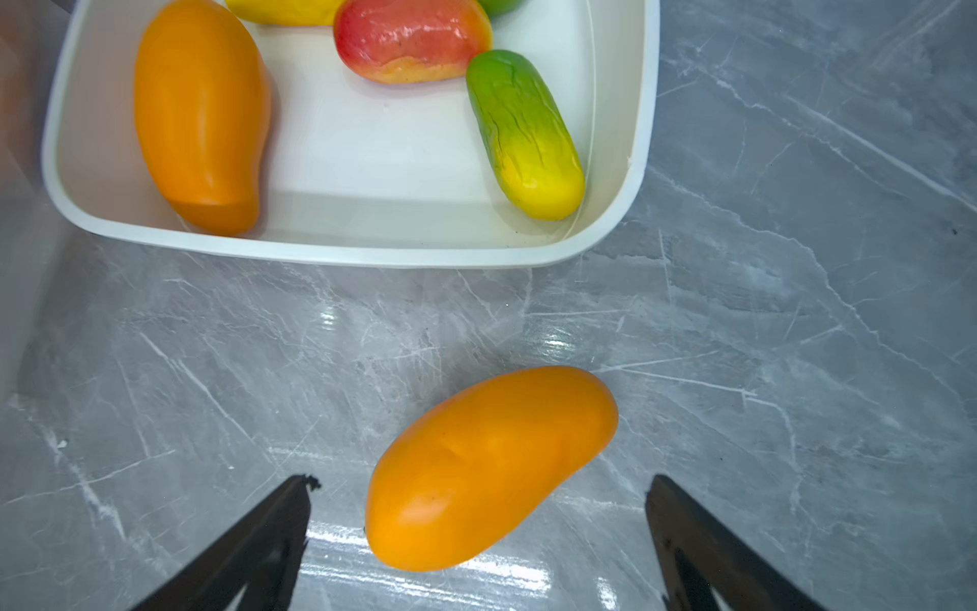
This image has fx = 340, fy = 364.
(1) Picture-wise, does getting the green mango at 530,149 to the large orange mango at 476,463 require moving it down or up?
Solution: down
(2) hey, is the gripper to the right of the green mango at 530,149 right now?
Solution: Nope
